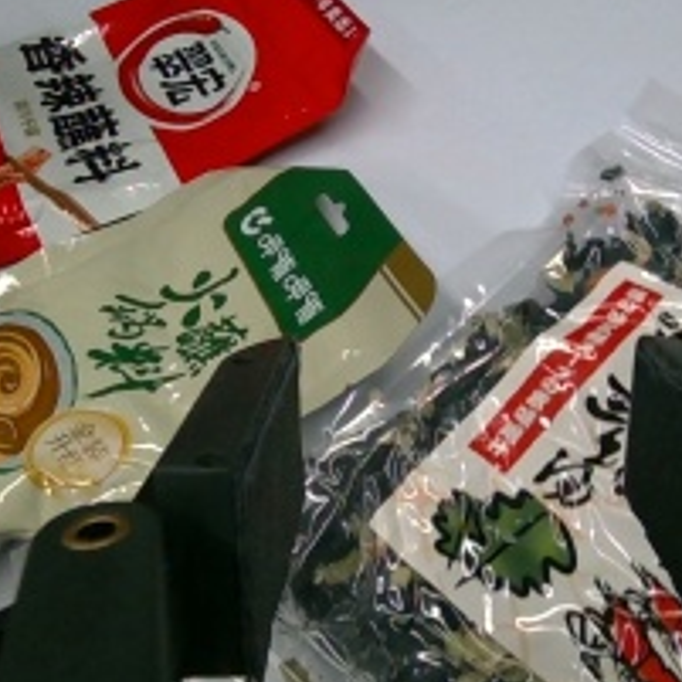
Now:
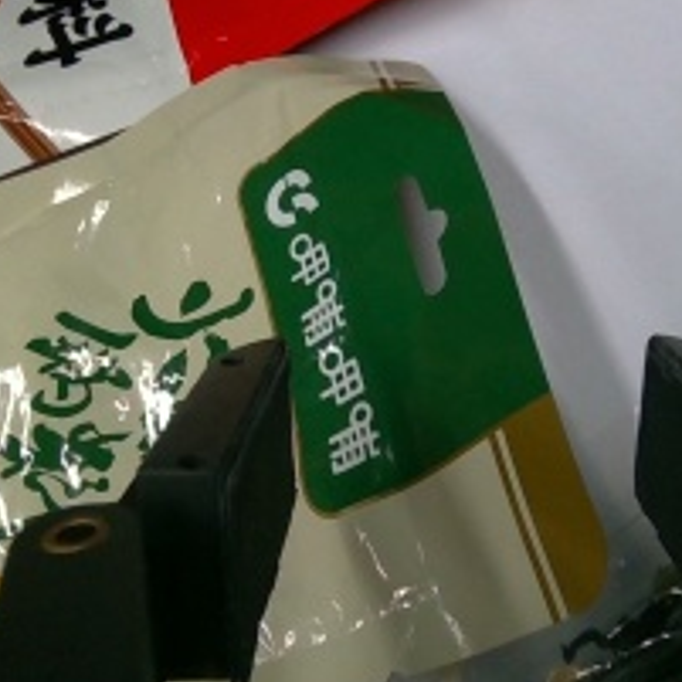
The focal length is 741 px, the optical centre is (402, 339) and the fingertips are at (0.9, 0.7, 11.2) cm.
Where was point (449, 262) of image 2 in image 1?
[349, 220]
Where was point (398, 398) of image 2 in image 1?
[330, 283]
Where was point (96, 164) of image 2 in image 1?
[127, 228]
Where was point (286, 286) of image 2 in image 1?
[258, 260]
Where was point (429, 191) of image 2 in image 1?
[334, 197]
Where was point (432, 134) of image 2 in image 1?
[333, 175]
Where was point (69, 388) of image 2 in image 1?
[129, 327]
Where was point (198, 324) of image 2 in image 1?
[205, 290]
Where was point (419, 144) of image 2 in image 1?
[326, 181]
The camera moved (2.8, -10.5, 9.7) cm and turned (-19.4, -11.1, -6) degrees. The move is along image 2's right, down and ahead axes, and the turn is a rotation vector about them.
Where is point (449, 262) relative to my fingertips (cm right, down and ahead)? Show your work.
Same point in image 1: (349, 220)
Lens distortion: small
With the camera's turn undone = (349, 220) rotated by (19.4, 11.1, 6) degrees = (526, -64)
Disparity in y = -64 - 262 = -326 px
Pixels from centre = -64 - 339 = -403 px
Depth = (focal length * move down - pixels from centre * move ahead) / disparity = (741 * (-10.5) - (-403) * 9.7) / (-326) = (-7780.5 - (-3909.1)) / (-326) = -3871.4 / (-326) = 11.9 cm
Right of the camera = (x - centre x) * depth / focal length = (449 - 402) * 11.9 / 741 = 0.8 cm
Down from the camera = (y - centre y) * depth / focal length = (262 - 339) * 11.9 / 741 = -1.2 cm
Offset = (right, down, depth) - fingertips = (0.8, -1.2, 11.9) - (0.9, 0.7, 11.2) = (-0.1, -1.9, 0.7) cm
Is that point where the fingertips would close? maybe
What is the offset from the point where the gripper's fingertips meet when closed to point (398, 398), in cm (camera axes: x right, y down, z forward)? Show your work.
Same point in image 1: (330, 283)
Lens distortion: small
With the camera's turn undone = (330, 283) rotated by (19.4, 11.1, 6) degrees = (496, 13)
Disparity in y = 13 - 398 = -385 px
Pixels from centre = 13 - 339 = -326 px
Depth = (focal length * move down - pixels from centre * move ahead) / disparity = (741 * (-10.5) - (-326) * 9.7) / (-385) = (-7780.5 - (-3162.2)) / (-385) = -4618.3 / (-385) = 12.0 cm
Right of the camera = (x - centre x) * depth / focal length = (398 - 402) * 12.0 / 741 = -0.1 cm
Down from the camera = (y - centre y) * depth / focal length = (398 - 339) * 12.0 / 741 = 1.0 cm
Offset = (right, down, depth) - fingertips = (-0.1, 1.0, 12.0) - (0.9, 0.7, 11.2) = (-1.0, 0.3, 0.8) cm
Is that point where the fingertips would close? maybe
